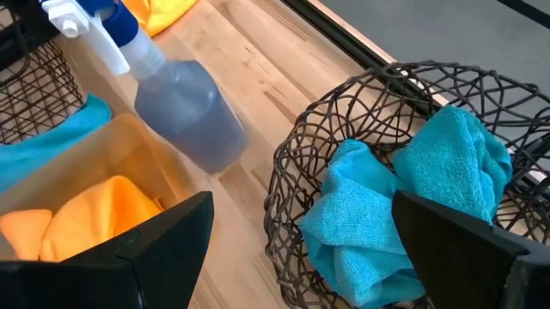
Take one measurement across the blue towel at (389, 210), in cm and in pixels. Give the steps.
Actual span ~ 22.7 cm
Edges: (325, 279), (475, 118)
Apparent span = sqrt((475 - 325)**2 + (279 - 118)**2) = 220 px
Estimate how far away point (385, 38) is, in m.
1.508
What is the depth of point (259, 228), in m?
0.365
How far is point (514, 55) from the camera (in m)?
1.365
